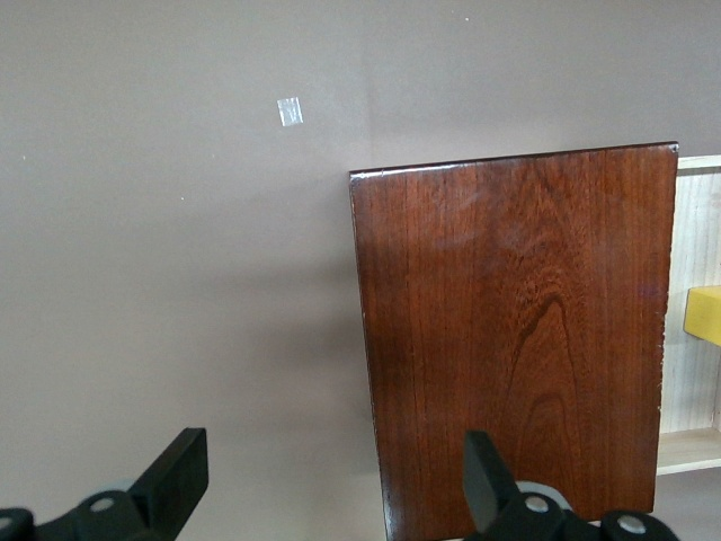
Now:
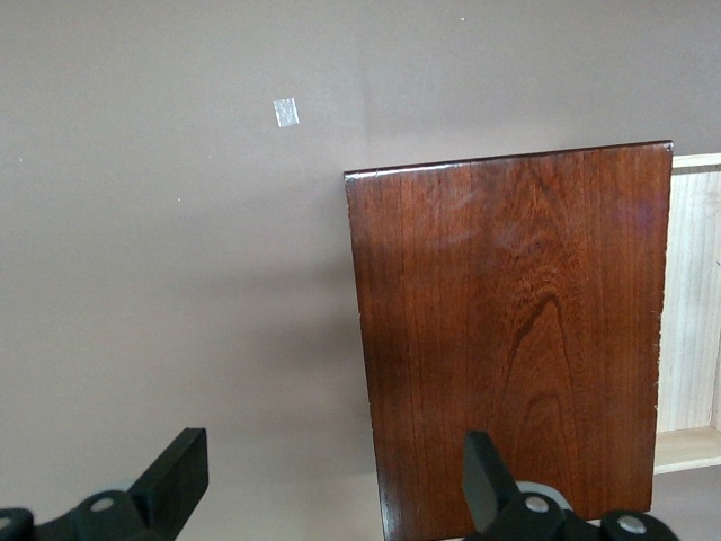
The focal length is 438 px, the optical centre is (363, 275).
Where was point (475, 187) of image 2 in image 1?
[481, 188]
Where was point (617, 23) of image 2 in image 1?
[622, 23]
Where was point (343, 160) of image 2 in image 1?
[346, 159]
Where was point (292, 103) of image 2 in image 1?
[296, 102]
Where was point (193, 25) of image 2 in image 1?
[197, 23]
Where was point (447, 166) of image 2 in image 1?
[453, 166]
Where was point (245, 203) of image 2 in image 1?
[248, 202]
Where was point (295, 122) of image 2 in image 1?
[299, 121]
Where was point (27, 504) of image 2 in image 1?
[27, 504]
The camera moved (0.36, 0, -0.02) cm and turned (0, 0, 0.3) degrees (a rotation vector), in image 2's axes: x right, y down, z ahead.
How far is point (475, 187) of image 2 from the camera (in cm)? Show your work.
In image 1: (481, 188)
Lens distortion: small
Corrected for the turn = (481, 188) rotated by (0, 0, -0.3) degrees = (481, 187)
Disparity in x = 481 - 475 = 6 px, too small to triangulate
Depth by eye ≈ 33.2 cm
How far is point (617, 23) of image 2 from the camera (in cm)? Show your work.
In image 1: (622, 23)
Lens distortion: small
Corrected for the turn = (622, 23) rotated by (0, 0, -0.3) degrees = (621, 22)
Disparity in x = 621 - 617 = 4 px, too small to triangulate
Depth by eye ≈ 50.5 cm
